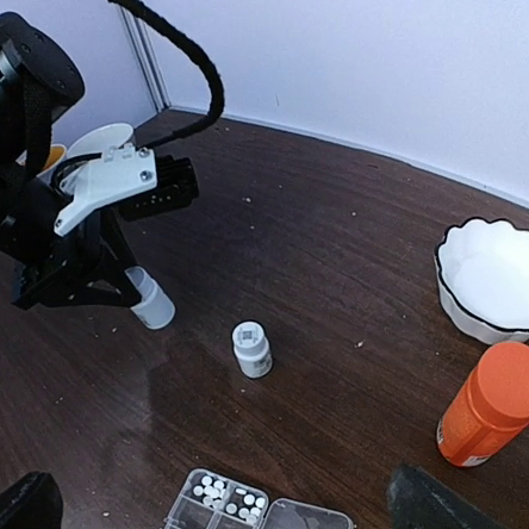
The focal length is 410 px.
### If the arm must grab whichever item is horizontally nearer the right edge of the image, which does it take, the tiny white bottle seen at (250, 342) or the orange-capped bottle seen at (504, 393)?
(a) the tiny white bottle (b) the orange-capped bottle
(b)

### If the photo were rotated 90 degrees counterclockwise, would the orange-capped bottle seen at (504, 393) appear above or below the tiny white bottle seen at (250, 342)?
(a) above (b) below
(a)

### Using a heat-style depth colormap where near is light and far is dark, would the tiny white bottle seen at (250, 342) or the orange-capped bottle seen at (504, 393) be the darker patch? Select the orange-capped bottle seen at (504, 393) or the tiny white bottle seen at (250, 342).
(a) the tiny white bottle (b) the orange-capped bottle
(a)

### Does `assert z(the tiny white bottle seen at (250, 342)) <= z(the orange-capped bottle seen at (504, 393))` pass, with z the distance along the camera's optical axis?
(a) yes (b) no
(b)

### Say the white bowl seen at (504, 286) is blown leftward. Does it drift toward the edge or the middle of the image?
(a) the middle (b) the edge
(a)

